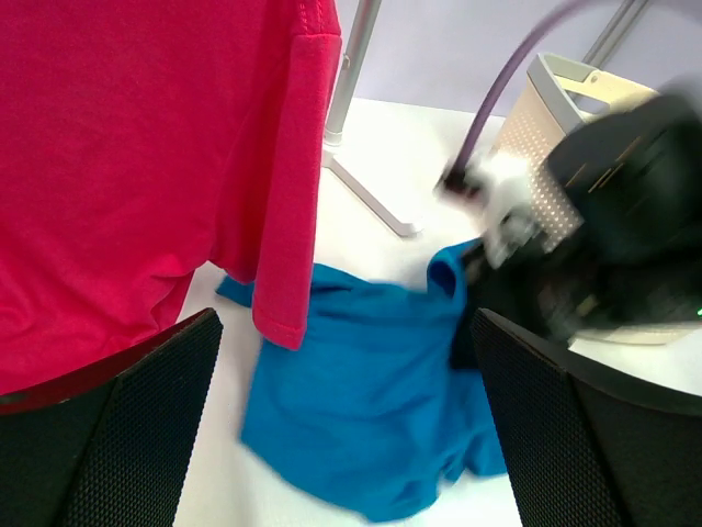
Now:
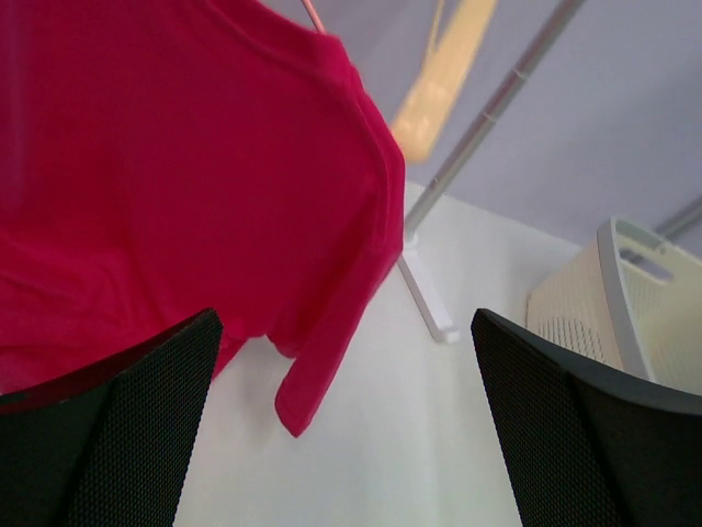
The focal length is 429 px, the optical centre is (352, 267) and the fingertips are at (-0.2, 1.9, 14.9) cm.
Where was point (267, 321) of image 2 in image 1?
[203, 245]
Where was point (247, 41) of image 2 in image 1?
out of view
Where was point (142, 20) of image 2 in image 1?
out of view
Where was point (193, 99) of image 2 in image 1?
out of view
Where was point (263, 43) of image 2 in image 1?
out of view
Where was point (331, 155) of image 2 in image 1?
out of view
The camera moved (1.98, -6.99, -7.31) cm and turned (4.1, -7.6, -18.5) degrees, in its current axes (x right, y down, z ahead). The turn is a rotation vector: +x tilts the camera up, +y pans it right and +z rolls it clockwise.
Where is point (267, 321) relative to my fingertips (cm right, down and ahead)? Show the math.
In image 1: (203, 245)
Lens distortion: small
Corrected for the turn = (203, 245) rotated by (-4.1, 7.6, 18.5) degrees = (273, 240)
Shift in y = 240 - 321 = -81 px
Pixels from centre = 240 - 267 = -27 px
Depth = (focal length * move down - pixels from centre * move ahead) / shift = (429 * (-6.99) - (-27) * (-7.31)) / (-81) = (-2998.71 - 197.37) / (-81) = -3196.08 / (-81) = 39.5 cm
Right of the camera = (x - centre x) * depth / focal length = (267 - 352) * 39.5 / 429 = -7.8 cm
Down from the camera = (y - centre y) * depth / focal length = (321 - 267) * 39.5 / 429 = 5.0 cm
Offset = (right, down, depth) - fingertips = (-7.8, 5.0, 39.5) - (-0.2, 1.9, 14.9) = (-7.6, 3.1, 24.6) cm
If I closed now, would that point be between the fingertips? no
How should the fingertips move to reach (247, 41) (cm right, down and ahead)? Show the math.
In image 1: out of view, so can't triangulate
Estimated depth ~ 24.4 cm
Right of the camera ~ -6.1 cm
Down from the camera ~ -13.0 cm
Offset = (right, down, depth) - fingertips = (-6.1, -13.0, 24.4) - (-0.2, 1.9, 14.9) = (-5.9, -14.9, 9.5) cm
If I closed now, would that point be between the fingertips? no
